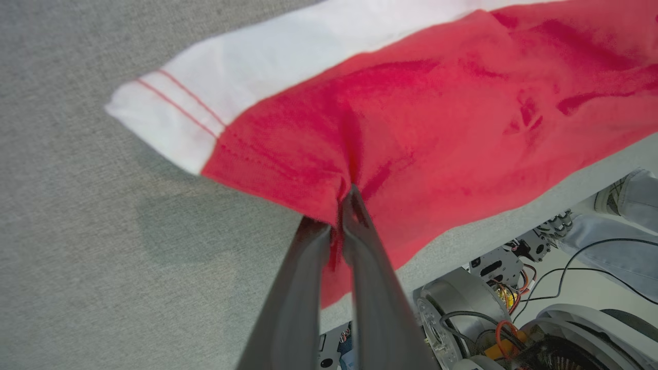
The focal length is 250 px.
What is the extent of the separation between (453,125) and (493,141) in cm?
3.5

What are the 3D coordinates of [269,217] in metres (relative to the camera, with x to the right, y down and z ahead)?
(-0.035, 0.024, 0.151)

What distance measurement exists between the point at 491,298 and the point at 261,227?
39.5 cm

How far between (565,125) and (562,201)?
110 mm

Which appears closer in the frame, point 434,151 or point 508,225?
point 434,151

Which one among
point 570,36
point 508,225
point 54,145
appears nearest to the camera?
point 54,145

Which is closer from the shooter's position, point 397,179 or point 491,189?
point 397,179

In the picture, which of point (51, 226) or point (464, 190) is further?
point (464, 190)

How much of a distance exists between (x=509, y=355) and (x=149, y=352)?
0.394 m

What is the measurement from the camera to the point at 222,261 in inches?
6.04

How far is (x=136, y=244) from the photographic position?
13.7cm

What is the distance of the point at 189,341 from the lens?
0.170 meters

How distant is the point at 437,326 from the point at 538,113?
34.6cm

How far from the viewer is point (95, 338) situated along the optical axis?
0.150m

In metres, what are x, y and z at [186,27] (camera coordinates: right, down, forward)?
(-0.064, -0.068, 0.112)

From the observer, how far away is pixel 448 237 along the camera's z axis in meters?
0.204

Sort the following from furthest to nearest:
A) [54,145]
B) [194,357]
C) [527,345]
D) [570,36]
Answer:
[527,345] → [194,357] → [570,36] → [54,145]

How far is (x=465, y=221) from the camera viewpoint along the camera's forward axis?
18.6cm

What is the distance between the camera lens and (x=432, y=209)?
167 mm

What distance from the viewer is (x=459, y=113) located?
0.147 metres

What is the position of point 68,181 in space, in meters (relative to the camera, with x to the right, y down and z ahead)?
(-0.128, 0.002, 0.118)

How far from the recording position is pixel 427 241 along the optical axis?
0.181 metres

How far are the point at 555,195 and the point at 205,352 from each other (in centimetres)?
32.6
